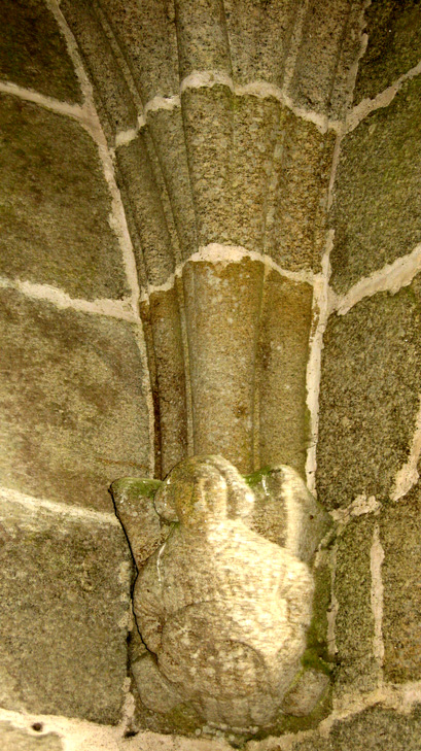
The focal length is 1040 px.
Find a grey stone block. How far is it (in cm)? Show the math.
Position in the image: (222, 354)
Edge pixels: (222, 264), (241, 472)
Span in the image = √((241 - 222)² + (472 - 264)²) = 209 px
Physical span ≈ 32.1 cm
Distance from the camera = focal length × physical span / span in the image = 1040 × 32.1 / 209 = 159.7 cm
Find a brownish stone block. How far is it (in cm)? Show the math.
Position in the image: (355, 608)
Edge pixels: (353, 690), (355, 519)
Span in the image = √((355 - 353)² + (690 - 519)²) = 171 px
Physical span ≈ 24.4 cm
Distance from the camera = focal length × physical span / span in the image = 1040 × 24.4 / 171 = 148.4 cm
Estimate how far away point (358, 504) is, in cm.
152.0
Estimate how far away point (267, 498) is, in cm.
148.3
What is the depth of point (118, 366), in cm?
168.6
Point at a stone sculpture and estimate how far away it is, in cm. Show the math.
Position in the image: (220, 586)
Edge pixels: (218, 456), (224, 728)
Span in the image = √((224 - 218)² + (728 - 456)²) = 272 px
Physical span ≈ 38.2 cm
Distance from the camera = focal length × physical span / span in the image = 1040 × 38.2 / 272 = 146.1 cm
